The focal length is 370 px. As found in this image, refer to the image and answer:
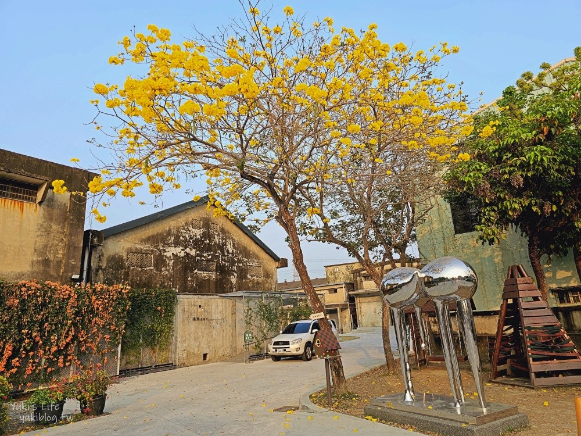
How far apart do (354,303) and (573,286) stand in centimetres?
2791

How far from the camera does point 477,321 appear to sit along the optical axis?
39.8 ft

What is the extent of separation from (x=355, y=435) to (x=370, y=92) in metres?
6.92

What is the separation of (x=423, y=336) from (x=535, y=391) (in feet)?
8.22

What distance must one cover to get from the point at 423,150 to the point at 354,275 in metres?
30.5

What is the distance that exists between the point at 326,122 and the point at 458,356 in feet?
27.9

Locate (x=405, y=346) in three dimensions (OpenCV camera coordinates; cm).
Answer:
(197, 221, 639)

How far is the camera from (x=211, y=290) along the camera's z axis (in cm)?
1902

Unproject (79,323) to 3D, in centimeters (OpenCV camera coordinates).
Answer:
(-677, 338, 1195)

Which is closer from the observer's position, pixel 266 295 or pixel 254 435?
pixel 254 435

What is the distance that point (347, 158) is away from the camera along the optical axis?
9742mm

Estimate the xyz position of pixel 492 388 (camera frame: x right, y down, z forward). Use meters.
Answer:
(4.36, 3.66, 8.03)

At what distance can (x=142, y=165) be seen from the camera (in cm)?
728

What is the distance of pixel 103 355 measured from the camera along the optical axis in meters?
12.5

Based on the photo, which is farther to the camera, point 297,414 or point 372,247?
point 372,247

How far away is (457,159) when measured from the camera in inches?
389

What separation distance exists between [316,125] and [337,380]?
17.2 ft

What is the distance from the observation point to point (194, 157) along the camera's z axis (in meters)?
7.98

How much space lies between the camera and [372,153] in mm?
8500

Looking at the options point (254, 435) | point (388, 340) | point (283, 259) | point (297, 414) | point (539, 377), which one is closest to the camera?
point (254, 435)

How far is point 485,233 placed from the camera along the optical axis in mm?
10391

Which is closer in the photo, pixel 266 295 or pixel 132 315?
pixel 132 315

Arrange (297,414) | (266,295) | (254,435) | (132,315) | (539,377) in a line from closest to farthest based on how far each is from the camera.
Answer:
1. (254,435)
2. (297,414)
3. (539,377)
4. (132,315)
5. (266,295)
